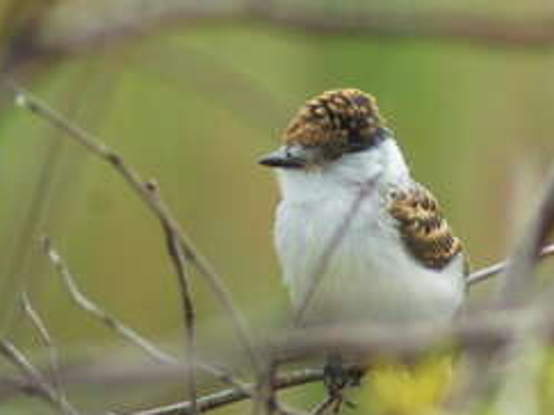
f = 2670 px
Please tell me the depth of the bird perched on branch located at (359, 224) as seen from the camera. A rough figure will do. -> approximately 75 centimetres
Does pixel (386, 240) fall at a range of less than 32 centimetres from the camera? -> no
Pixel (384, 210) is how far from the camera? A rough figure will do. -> approximately 76 centimetres
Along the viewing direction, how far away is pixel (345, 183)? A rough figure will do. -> approximately 76 centimetres
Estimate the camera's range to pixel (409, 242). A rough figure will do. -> approximately 76 centimetres
